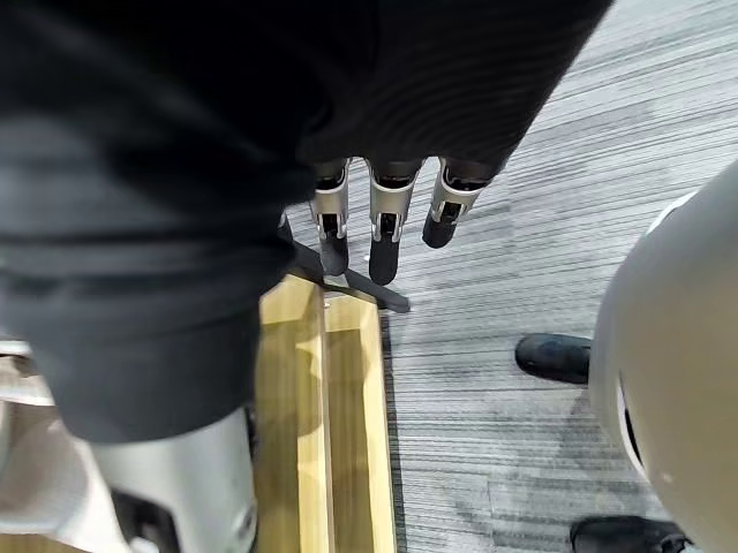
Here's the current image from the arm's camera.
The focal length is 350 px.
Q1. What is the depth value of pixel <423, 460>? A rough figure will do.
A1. 57 centimetres.

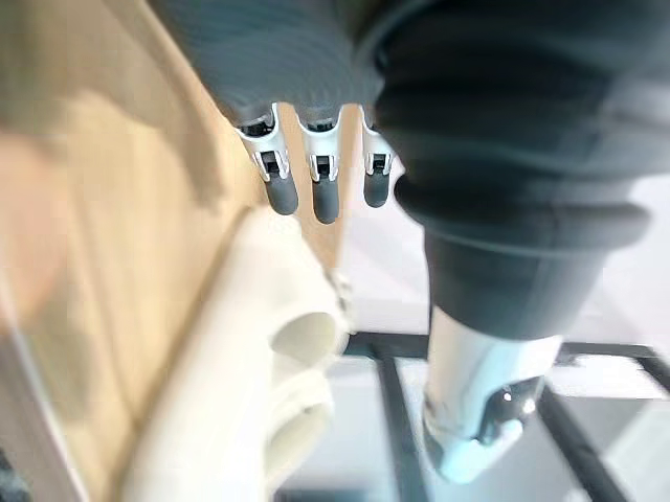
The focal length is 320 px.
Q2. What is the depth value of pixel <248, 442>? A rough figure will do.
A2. 13 centimetres.

